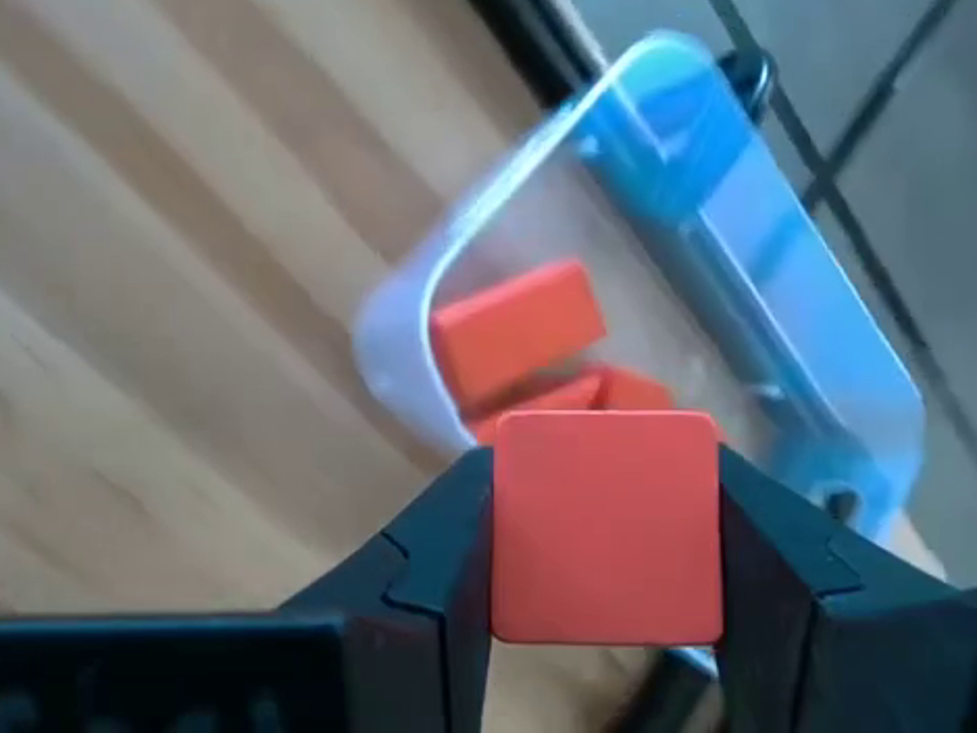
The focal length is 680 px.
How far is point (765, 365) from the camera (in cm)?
32.0
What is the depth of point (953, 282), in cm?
230.6
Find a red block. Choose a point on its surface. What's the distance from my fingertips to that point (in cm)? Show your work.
Where the fingertips would meet: pixel (589, 473), depth: about 10.9 cm
Red block: pixel (605, 475), depth: about 8.7 cm
Ahead = object depth - fingertip depth = 8.7 - 10.9 = -2.2 cm
Right of the fingertips: about 0.0 cm
Down from the fingertips: about -0.4 cm
Straight-line distance = sqrt(ahead^2 + right^2 + down^2) = sqrt((-2.2)^2 + 0.0^2 + (-0.4)^2) = 2.2 cm
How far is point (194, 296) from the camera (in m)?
0.20
